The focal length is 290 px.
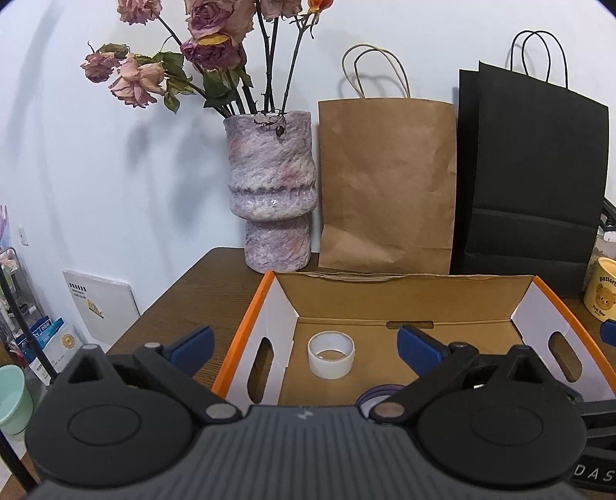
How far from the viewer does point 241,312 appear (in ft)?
1.167

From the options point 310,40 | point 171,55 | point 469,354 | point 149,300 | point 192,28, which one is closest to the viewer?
point 469,354

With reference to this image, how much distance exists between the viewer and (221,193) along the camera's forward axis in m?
0.520

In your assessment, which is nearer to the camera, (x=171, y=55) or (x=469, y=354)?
(x=469, y=354)

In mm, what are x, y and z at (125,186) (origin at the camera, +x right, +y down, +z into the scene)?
(-425, -166, 563)

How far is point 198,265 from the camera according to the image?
18.59 inches

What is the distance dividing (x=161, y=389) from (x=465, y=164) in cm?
41.0

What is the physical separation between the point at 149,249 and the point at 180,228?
12.8cm

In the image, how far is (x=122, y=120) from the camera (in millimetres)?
491

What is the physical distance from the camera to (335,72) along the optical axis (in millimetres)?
381

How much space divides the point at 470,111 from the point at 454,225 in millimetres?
170

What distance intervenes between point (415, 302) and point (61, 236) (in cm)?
104.6

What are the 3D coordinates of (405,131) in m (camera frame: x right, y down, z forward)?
(0.134, -0.171, 0.349)

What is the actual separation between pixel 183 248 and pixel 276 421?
606 millimetres

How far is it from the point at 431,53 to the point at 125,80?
1.396 ft

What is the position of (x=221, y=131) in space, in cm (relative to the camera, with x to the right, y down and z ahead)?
(-15.3, -22.5, 46.6)

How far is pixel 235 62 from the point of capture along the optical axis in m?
0.259

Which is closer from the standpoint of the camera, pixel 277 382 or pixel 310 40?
pixel 277 382

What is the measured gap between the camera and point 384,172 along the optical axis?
377mm

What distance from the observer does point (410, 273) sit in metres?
0.402

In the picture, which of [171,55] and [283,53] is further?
[283,53]

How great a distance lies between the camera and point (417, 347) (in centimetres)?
11.3

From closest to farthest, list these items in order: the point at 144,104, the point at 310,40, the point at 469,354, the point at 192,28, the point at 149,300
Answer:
the point at 469,354 < the point at 192,28 < the point at 144,104 < the point at 310,40 < the point at 149,300
